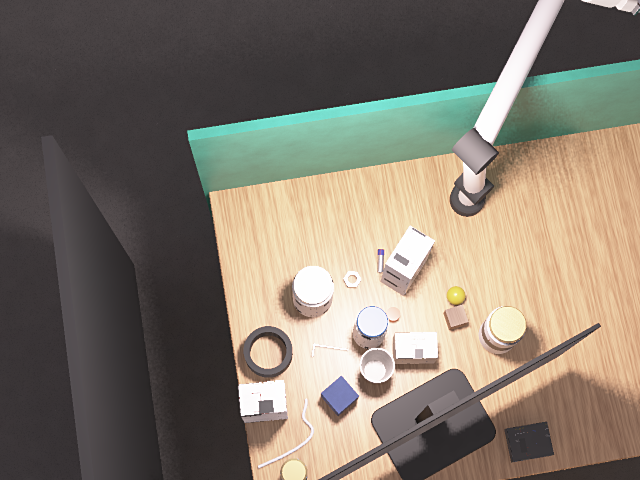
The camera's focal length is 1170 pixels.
For point (145, 404) and the block at (455, 317), which is farther from the camera? point (145, 404)
I need to know if the monitor at (447, 434) is closer than 1 m to the camera. (yes/no) No
how far behind point (528, 41), depth-wise, is point (382, 208)? Report lengths in metres. 0.36
Could you estimate how far the box at (415, 348) is from the camera? Report lengths in metres. 2.36
Point (458, 209) is how far from the camera? Report lengths in metres. 2.48
From the monitor at (447, 434), how far is point (391, 406)? Report lengths in metres. 0.13
